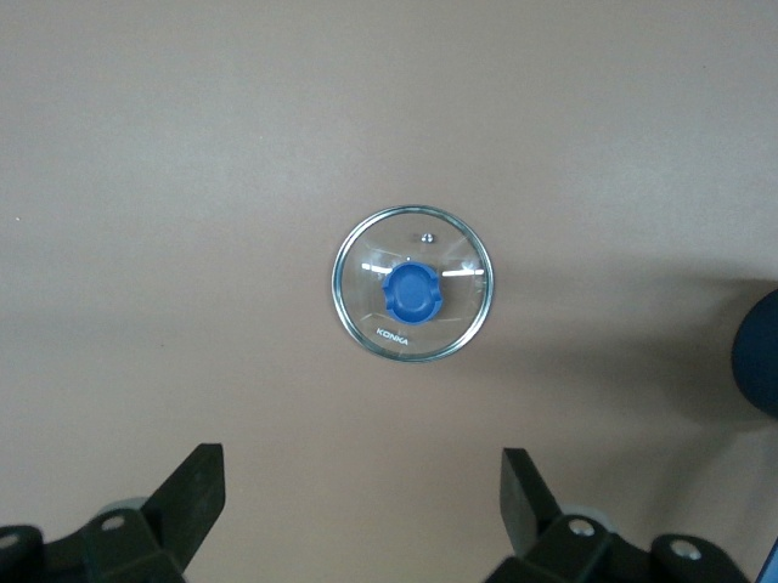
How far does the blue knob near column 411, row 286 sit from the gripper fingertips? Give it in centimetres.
30.1
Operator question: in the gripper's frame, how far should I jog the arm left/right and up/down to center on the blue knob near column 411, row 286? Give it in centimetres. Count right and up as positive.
[2.8, 4.7]
